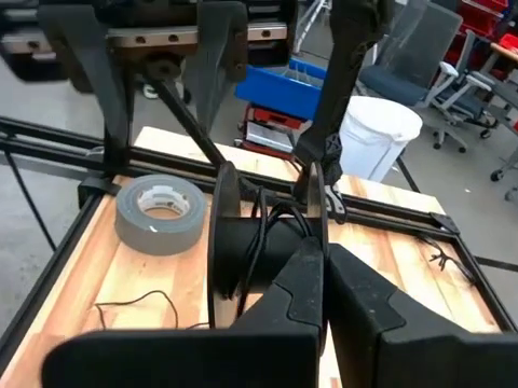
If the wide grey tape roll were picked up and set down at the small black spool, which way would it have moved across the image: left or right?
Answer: right
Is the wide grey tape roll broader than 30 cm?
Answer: no
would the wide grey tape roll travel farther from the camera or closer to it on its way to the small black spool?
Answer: closer
